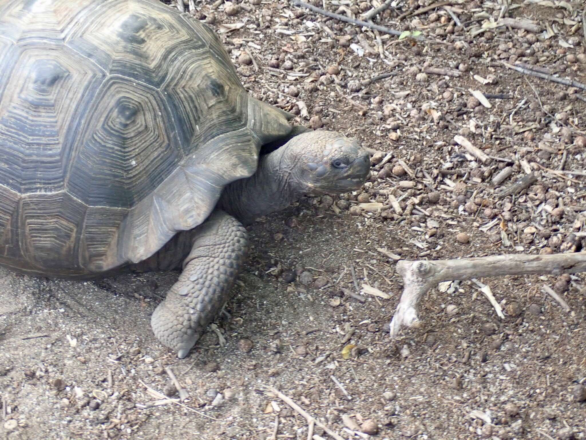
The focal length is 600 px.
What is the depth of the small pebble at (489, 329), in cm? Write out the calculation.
Edges: (480, 329), (498, 329)
True size ~ 9.1 cm
Size in pixels = 498 - 480 = 18 px
Distance from the camera = focal length * true size / size in pixels = 600 * 9.1 / 18 = 303.3 cm
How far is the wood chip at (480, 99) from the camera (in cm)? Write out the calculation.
Edges: (470, 88), (490, 108)
True size ~ 20.0 cm
Size in pixels = sqrt((490 - 470)**2 + (108 - 88)**2) = 28 px
Distance from the camera = focal length * true size / size in pixels = 600 * 20.0 / 28 = 428.6 cm
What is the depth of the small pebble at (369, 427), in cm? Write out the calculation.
Edges: (360, 427), (378, 427)
True size ~ 8.1 cm
Size in pixels = 378 - 360 = 18 px
Distance from the camera = focal length * true size / size in pixels = 600 * 8.1 / 18 = 270.0 cm
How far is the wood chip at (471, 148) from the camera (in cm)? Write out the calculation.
Edges: (455, 135), (488, 162)
True size ~ 28.1 cm
Size in pixels = sqrt((488 - 455)**2 + (162 - 135)**2) = 43 px
Distance from the camera = focal length * true size / size in pixels = 600 * 28.1 / 43 = 392.1 cm
